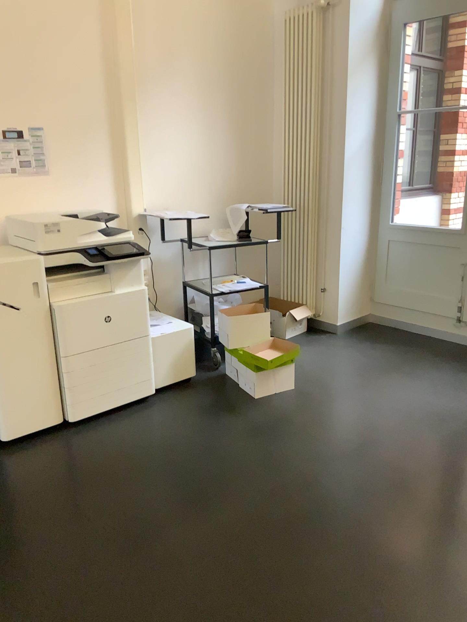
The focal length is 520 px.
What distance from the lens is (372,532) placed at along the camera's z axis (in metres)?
2.09

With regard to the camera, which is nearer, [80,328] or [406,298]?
[80,328]

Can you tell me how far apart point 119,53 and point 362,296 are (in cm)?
280

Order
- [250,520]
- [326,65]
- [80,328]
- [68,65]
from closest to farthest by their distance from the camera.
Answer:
[250,520] → [80,328] → [68,65] → [326,65]

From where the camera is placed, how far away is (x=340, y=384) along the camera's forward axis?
3467 millimetres

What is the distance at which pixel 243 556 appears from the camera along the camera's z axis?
1.98m

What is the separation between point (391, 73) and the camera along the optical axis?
13.6 ft

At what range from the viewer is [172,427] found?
9.67ft

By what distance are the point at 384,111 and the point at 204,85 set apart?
4.90 feet

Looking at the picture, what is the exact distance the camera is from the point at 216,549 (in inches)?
79.4

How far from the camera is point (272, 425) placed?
2.96 m

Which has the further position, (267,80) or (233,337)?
(267,80)

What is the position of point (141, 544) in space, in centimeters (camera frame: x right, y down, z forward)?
(-36, 95, 205)

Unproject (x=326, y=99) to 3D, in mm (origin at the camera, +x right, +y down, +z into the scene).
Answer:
(743, -1629, 4117)

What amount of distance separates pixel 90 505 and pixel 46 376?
0.88 m

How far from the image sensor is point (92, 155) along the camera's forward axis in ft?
11.7

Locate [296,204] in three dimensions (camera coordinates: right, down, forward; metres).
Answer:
(0.57, -0.88, 4.56)

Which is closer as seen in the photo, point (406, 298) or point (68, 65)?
point (68, 65)

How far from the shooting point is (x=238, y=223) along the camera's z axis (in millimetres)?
4055

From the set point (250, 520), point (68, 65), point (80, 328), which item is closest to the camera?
point (250, 520)

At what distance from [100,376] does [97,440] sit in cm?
40

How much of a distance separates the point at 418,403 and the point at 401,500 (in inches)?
39.8

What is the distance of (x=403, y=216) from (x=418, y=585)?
330 cm
